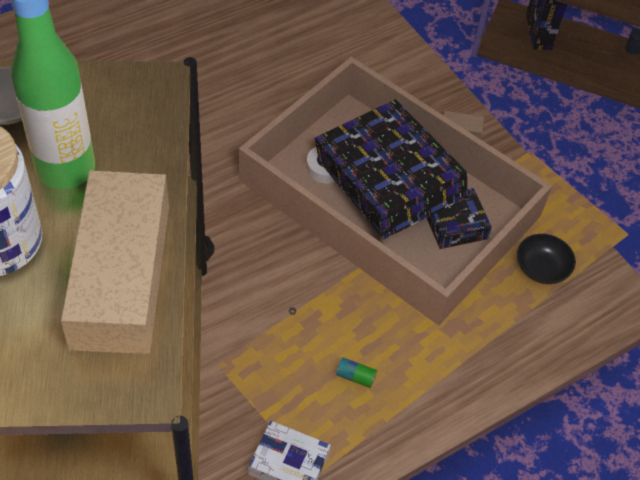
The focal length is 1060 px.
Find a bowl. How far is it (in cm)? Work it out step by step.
Location: (546, 258)
Opposite edges: (517, 258), (574, 258)
Apparent size = 574 − 517 = 57 px
True size ≈ 8.2 cm
Distance = focal length × true size ÷ apparent size = 1060 × 8.2 ÷ 57 = 152.5 cm
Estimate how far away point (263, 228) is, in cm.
155.9
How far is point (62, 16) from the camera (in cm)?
178.9
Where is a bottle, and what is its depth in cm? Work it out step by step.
Location: (50, 99)
Opposite edges: (17, 98), (81, 86)
Apparent size = √((81 − 17)² + (98 − 86)²) = 65 px
True size ≈ 5.8 cm
Distance = focal length × true size ÷ apparent size = 1060 × 5.8 ÷ 65 = 94.6 cm
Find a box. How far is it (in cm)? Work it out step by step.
Location: (391, 168)
Opposite edges: (351, 200), (430, 134)
Apparent size = √((430 − 351)² + (200 − 134)²) = 103 px
True size ≈ 15.1 cm
Distance = focal length × true size ÷ apparent size = 1060 × 15.1 ÷ 103 = 155.4 cm
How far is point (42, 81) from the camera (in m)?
0.937
